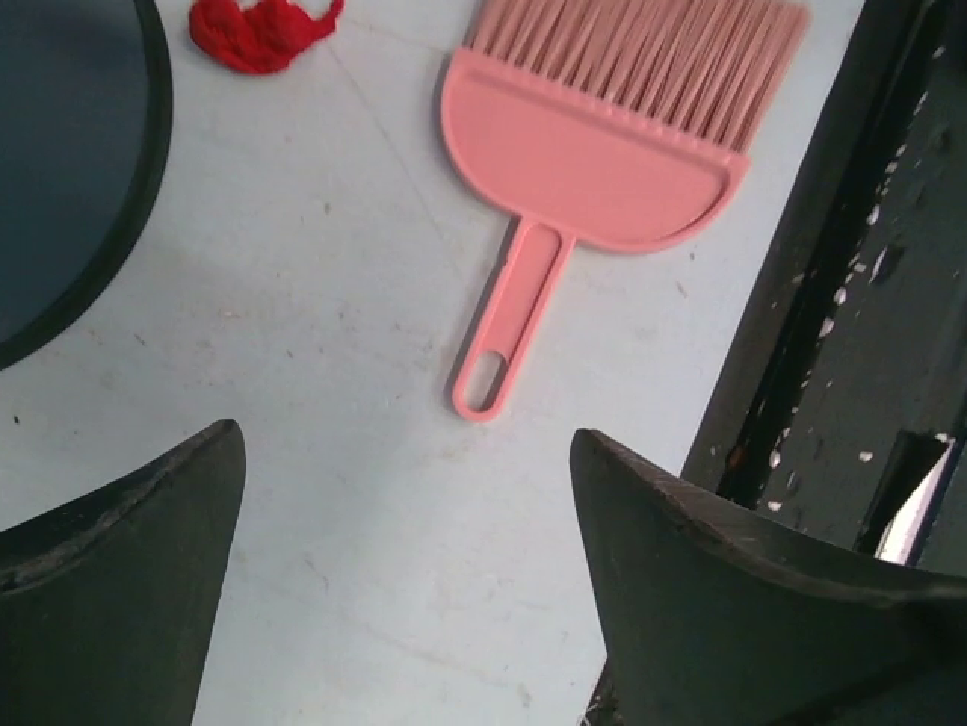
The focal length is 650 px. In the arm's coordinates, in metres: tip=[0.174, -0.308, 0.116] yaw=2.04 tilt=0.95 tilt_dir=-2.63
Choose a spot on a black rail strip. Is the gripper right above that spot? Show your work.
Black rail strip: pixel (854, 303)
Where the gripper would land: (424, 427)
Offset right in the image ≈ 0.164 m
Offset up in the image ≈ 0.046 m
Image right, in the arm's axes = (cos(yaw), sin(yaw)) = (cos(2.04), sin(2.04)) = (-0.452, 0.892)
Image up, in the arm's axes = (-sin(yaw), cos(yaw)) = (-0.892, -0.452)
Move = offset right * image right + offset up * image up = 0.164 * (-0.452, 0.892) + 0.046 * (-0.892, -0.452) = (-0.115, 0.125) m
New position = tip + move = (0.174, -0.308) + (-0.115, 0.125) = (0.059, -0.183) m
Length of the move = sqrt((-0.115)^2 + 0.125^2) = 0.170 m
Lined up (within 0.02 m)? 0.170 >= 0.02, so no
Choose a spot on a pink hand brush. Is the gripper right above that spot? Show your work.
Pink hand brush: pixel (590, 144)
Where the gripper would land: (424, 427)
Offset right in the image ≈ 0.067 m
Offset up in the image ≈ 0.110 m
Image right, in the arm's axes = (cos(yaw), sin(yaw)) = (cos(2.04), sin(2.04)) = (-0.452, 0.892)
Image up, in the arm's axes = (-sin(yaw), cos(yaw)) = (-0.892, -0.452)
Move = offset right * image right + offset up * image up = 0.067 * (-0.452, 0.892) + 0.110 * (-0.892, -0.452) = (-0.128, 0.010) m
New position = tip + move = (0.174, -0.308) + (-0.128, 0.010) = (0.046, -0.298) m
Length of the move = sqrt((-0.128)^2 + 0.010^2) = 0.128 m
Lined up (within 0.02 m)? 0.128 >= 0.02, so no
